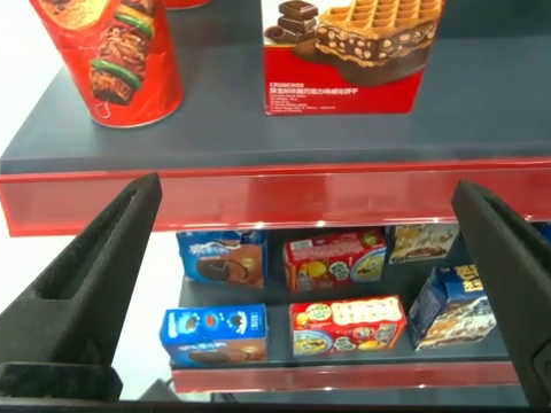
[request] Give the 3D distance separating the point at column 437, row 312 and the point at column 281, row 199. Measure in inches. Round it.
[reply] Around 12 inches, point to point.
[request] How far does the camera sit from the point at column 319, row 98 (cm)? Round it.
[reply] It's roughly 24 centimetres from the lens.
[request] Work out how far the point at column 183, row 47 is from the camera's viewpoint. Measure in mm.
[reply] 310 millimetres or so.
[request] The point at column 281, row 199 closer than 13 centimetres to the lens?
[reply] No
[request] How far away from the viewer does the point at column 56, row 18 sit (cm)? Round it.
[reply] 20 centimetres, roughly.
